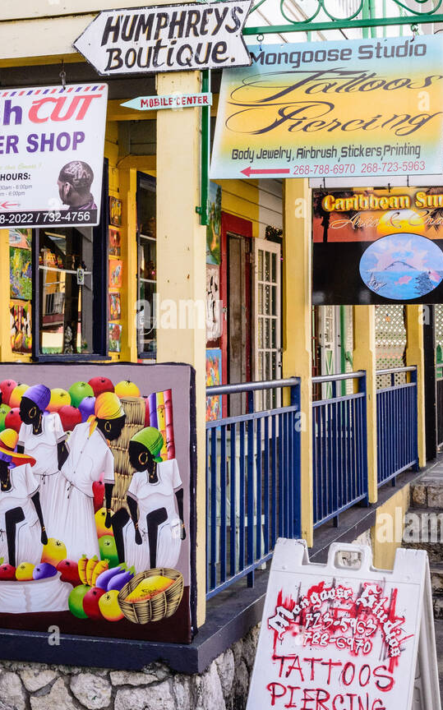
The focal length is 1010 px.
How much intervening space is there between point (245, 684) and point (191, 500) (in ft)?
4.06

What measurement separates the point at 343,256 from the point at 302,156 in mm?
2843

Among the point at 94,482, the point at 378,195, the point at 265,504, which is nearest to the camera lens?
the point at 94,482

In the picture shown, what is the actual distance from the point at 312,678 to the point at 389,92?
267cm

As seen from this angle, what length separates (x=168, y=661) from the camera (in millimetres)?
4273

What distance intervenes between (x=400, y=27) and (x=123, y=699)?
919cm

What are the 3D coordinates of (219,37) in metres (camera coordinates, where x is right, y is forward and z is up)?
(-0.01, 4.60, 1.44)

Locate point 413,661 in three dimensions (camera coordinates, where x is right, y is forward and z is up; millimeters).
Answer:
(857, 4574, -1371)

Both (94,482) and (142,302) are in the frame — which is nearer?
(94,482)

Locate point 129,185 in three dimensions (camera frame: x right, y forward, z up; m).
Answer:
(-0.74, 8.09, 1.36)

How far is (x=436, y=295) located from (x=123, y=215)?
252cm

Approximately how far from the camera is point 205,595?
467cm

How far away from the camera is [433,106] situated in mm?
4599

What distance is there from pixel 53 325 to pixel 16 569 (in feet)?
10.1

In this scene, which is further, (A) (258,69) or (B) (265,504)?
(B) (265,504)

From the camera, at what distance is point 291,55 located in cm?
478

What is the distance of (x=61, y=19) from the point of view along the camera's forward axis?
15.8 ft

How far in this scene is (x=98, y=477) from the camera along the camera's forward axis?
4454 mm

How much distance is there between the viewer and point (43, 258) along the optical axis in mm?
7291

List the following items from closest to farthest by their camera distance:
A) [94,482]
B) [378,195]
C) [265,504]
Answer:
[94,482] → [265,504] → [378,195]

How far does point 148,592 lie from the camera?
172 inches

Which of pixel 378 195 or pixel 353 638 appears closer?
pixel 353 638

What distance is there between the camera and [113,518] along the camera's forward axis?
14.5 ft
